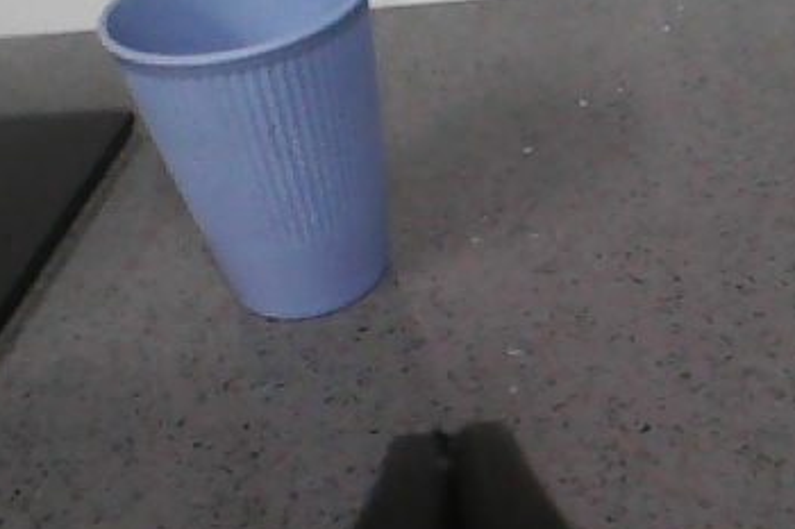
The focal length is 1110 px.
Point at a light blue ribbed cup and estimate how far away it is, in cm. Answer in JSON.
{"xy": [282, 96], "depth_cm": 31.0}
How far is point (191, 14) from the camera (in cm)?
36.3
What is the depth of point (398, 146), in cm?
45.8
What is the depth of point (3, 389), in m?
0.364
